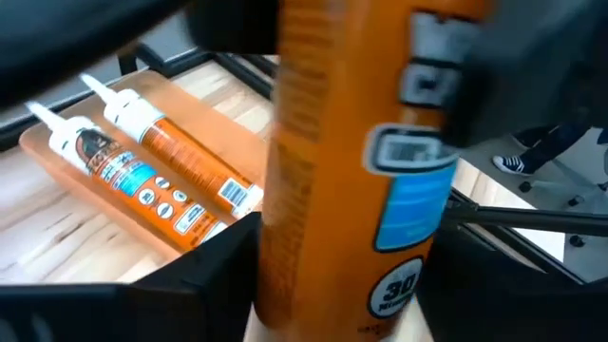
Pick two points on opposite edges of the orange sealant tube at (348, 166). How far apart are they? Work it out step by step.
Actual size: about 4.0 cm
Edge pixels: (269, 159), (451, 176)
Size in pixels = sqrt((451 - 269)^2 + (176 - 159)^2) = 183 px
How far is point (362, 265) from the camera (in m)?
0.067
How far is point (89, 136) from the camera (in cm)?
33.8
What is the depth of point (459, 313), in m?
0.070
